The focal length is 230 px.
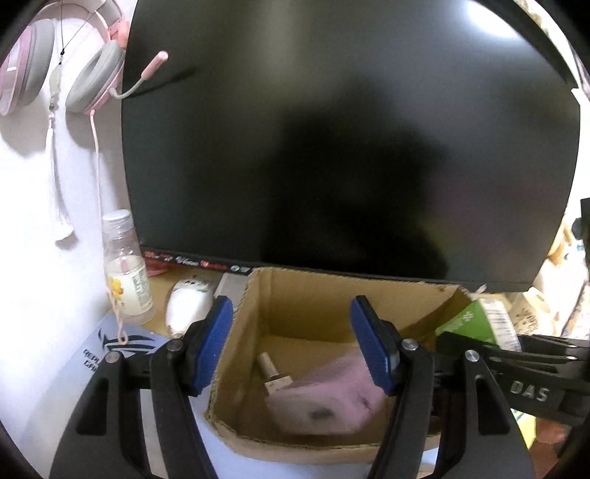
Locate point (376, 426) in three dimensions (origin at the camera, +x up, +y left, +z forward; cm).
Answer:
(-18.0, -8.2, 15.5)

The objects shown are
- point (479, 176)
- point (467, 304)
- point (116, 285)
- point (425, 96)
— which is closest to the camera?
point (425, 96)

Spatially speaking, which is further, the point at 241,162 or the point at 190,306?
the point at 190,306

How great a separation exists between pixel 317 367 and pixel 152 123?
0.299 metres

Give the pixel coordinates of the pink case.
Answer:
(332, 398)

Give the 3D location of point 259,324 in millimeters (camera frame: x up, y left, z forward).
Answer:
(-91, 35, 237)

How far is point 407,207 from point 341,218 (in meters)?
0.063

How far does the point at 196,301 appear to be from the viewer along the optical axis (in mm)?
262

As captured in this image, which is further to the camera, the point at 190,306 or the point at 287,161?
the point at 190,306

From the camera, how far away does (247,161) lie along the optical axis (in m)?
0.175

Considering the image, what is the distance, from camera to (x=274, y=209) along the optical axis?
196 mm

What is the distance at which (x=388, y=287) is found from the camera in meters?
0.210

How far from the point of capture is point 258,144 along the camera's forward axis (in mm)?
167

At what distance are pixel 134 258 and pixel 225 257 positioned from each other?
122 mm

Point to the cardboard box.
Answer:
(236,332)

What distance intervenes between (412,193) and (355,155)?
0.063 meters

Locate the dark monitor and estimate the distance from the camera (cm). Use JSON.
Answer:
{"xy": [332, 129], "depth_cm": 15.8}

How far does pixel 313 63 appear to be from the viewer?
0.131 metres

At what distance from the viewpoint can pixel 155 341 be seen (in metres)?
0.226

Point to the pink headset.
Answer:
(92,77)

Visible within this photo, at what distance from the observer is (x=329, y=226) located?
0.200 metres
